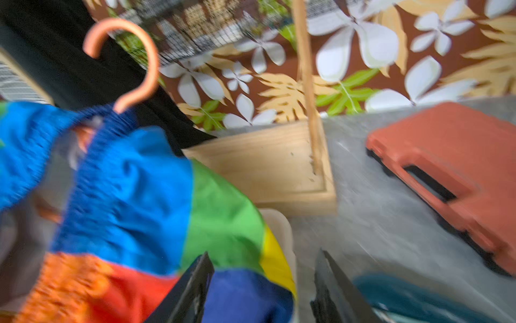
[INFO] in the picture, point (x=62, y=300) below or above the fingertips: Below.
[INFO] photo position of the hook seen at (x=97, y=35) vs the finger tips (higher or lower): Higher.
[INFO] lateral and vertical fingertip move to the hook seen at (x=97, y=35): 0.133 m left and 0.107 m up.
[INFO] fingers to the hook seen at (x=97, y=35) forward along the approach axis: 0.108 m.
